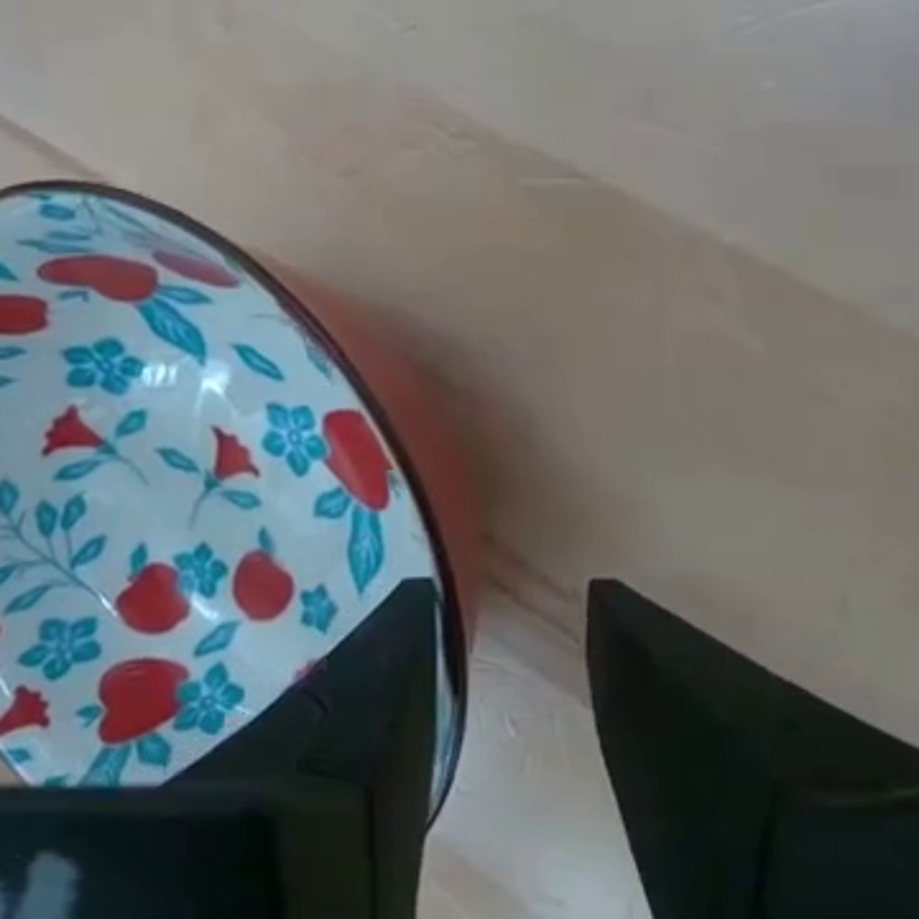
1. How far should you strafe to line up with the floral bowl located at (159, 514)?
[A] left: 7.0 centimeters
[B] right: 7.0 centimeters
A
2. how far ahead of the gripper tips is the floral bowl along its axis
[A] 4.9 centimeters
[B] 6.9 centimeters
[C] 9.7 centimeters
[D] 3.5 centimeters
B
